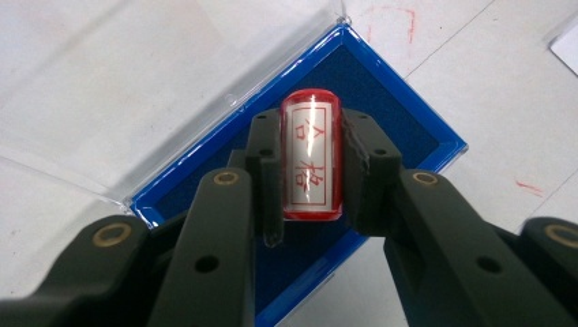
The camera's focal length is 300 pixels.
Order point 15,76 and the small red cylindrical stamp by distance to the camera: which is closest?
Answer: The small red cylindrical stamp.
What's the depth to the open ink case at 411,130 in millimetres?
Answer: 136 mm.
